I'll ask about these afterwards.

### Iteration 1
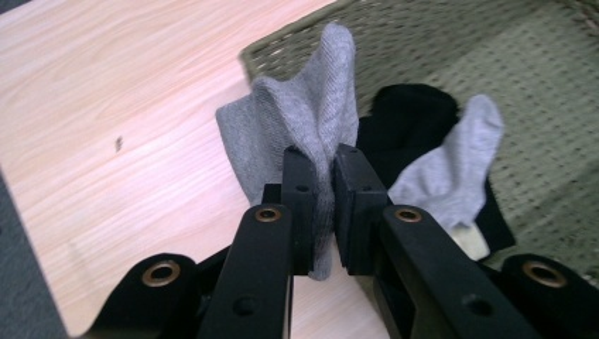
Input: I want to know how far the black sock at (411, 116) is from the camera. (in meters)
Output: 0.293 meters
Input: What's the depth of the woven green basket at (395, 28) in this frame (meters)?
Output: 0.296 meters

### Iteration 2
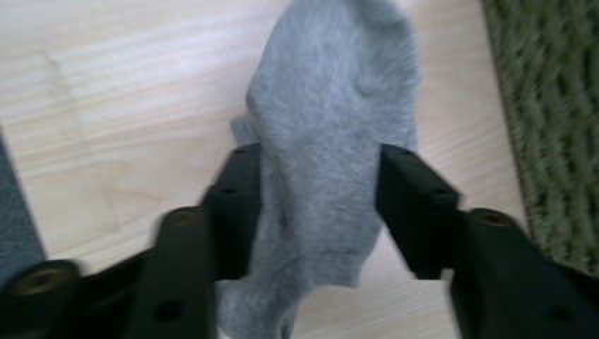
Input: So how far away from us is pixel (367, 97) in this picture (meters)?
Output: 0.138 meters
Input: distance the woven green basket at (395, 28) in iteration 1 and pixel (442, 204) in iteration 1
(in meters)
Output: 0.173 meters
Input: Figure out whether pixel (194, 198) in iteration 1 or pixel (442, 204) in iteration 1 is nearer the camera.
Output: pixel (442, 204) in iteration 1
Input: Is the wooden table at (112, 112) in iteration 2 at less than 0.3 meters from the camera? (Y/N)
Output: Y
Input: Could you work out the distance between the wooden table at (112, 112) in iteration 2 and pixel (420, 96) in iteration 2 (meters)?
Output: 0.154 meters
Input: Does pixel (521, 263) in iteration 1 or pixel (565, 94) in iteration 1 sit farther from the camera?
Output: pixel (565, 94) in iteration 1
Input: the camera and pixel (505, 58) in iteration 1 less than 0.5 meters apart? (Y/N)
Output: Y
